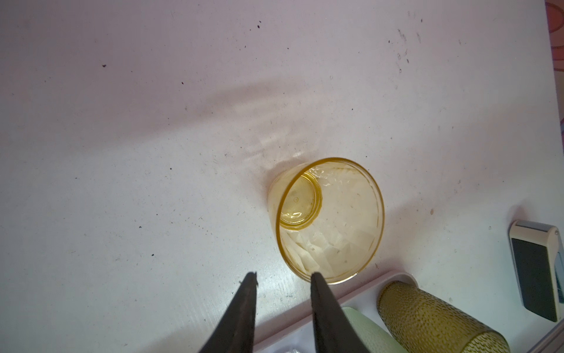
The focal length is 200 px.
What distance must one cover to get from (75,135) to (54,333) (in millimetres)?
161

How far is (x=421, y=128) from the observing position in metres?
0.265

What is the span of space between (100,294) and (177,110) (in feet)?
0.561

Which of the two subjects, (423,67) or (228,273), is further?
(423,67)

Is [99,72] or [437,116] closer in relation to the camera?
[99,72]

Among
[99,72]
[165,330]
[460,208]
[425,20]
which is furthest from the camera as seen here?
[460,208]

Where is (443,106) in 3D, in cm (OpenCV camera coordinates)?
(22.2, -8.6, 27.3)

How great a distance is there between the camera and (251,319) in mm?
84

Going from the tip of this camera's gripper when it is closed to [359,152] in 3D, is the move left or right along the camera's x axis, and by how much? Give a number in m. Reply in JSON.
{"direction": "right", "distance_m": 0.094}

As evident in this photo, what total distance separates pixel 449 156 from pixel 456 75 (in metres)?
0.107

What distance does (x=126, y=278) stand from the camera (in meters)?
0.182

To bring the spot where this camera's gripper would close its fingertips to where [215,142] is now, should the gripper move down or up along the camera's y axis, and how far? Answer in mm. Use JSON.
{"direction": "up", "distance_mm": 80}

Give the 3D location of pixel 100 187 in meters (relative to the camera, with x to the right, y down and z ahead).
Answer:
(-0.161, 0.011, 0.173)

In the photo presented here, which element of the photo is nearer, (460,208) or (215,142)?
(215,142)

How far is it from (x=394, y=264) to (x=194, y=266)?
0.819 ft

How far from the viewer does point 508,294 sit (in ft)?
1.089

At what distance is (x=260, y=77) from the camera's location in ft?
0.674

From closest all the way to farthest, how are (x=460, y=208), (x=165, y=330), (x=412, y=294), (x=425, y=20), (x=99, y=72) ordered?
1. (x=99, y=72)
2. (x=165, y=330)
3. (x=412, y=294)
4. (x=425, y=20)
5. (x=460, y=208)

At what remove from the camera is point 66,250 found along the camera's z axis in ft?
0.556

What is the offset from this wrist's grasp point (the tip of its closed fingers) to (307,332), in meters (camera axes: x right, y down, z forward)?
(0.030, 0.126, 0.140)

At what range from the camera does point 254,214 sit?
8.31 inches

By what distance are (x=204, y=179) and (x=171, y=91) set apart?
83 mm

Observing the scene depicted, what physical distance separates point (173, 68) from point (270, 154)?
0.119 meters

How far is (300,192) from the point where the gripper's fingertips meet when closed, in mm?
133

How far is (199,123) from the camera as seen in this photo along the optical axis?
192 mm

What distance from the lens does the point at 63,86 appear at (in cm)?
16.3

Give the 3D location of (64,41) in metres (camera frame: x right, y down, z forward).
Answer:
(-0.181, -0.102, 0.162)
